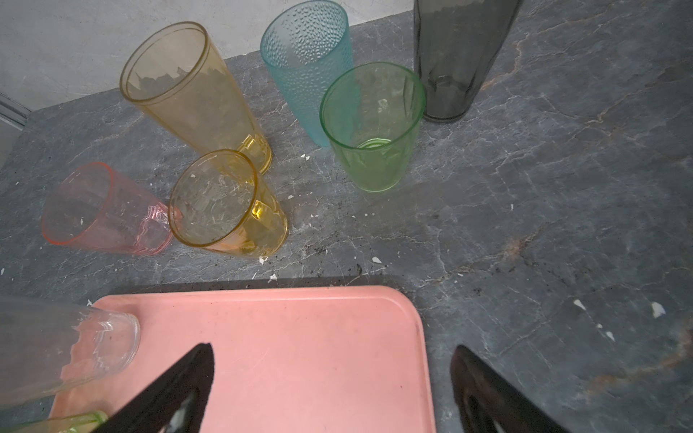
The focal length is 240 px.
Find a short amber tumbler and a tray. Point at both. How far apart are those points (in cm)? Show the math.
Short amber tumbler: pixel (232, 232), depth ≈ 18.3 cm
Tray: pixel (321, 363), depth ≈ 21.9 cm
Offset across the image ≈ 13.0 cm
Depth offset = 21.9 − 18.3 = 3.6 cm
Straight-line distance = √(offset across the image² + depth offset²) = √(13.0² + 3.6²) = 13.5 cm
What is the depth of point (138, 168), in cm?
37.5
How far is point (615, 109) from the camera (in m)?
0.236
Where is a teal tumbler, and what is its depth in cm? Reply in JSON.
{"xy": [306, 42], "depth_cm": 24.2}
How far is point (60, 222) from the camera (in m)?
0.249
